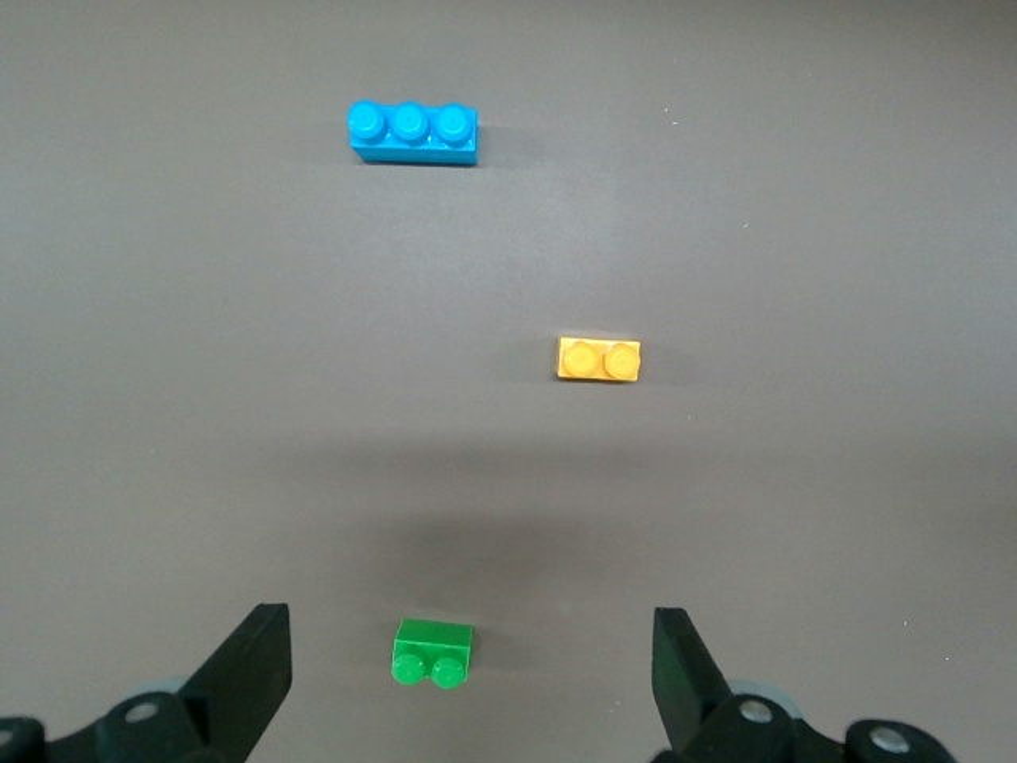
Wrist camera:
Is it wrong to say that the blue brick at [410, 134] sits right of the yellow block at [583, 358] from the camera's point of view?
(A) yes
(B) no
(A)
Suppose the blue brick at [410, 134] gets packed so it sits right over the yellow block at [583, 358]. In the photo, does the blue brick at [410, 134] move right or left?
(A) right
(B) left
(A)
